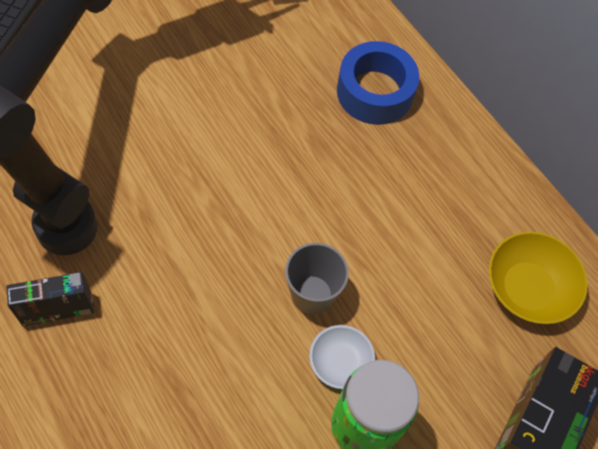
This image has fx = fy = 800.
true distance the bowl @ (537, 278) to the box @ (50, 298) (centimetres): 62.5
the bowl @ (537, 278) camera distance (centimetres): 107.3
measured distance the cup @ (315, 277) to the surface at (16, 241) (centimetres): 39.5
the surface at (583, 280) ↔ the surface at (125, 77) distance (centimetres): 70.0
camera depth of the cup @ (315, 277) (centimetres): 105.3
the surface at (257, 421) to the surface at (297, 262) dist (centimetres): 20.0
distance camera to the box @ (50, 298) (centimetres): 94.7
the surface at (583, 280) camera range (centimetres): 104.1
